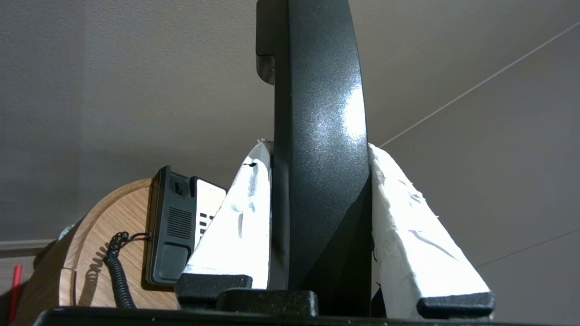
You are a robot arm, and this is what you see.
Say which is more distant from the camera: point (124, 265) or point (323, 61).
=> Point (124, 265).
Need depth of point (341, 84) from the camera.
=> 11.7 centimetres.
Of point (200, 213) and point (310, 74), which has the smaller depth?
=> Point (310, 74).
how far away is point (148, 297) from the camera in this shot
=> 44.4 centimetres.
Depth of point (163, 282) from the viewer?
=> 44.9 centimetres.
